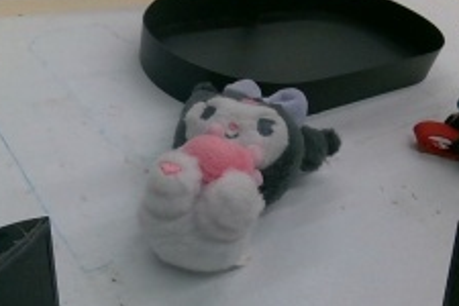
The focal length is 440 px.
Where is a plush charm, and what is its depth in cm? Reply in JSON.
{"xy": [245, 145], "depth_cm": 20.1}
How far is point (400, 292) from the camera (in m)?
0.218
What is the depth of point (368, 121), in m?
0.332
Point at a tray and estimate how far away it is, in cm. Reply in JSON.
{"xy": [313, 37], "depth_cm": 42.3}
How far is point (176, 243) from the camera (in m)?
0.180
